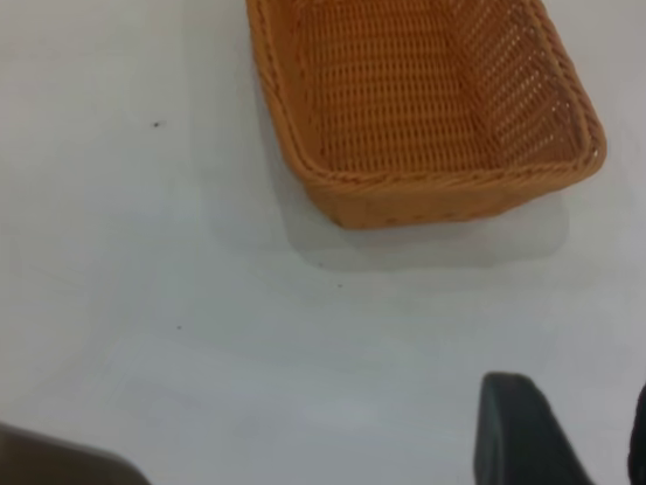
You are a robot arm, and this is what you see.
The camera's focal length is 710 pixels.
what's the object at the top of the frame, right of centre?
an empty woven basket
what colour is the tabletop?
The tabletop is a pale greyish white.
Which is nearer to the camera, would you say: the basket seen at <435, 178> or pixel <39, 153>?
Of the basket seen at <435, 178> and pixel <39, 153>, the camera is closer to the basket seen at <435, 178>.
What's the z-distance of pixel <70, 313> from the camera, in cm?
The picture puts pixel <70, 313> at a depth of 44.6 cm.
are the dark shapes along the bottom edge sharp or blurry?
a bit blurry
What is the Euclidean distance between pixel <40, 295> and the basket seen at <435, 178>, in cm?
Between pixel <40, 295> and the basket seen at <435, 178>, the distance is 25.8 cm.
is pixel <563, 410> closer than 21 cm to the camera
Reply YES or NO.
NO
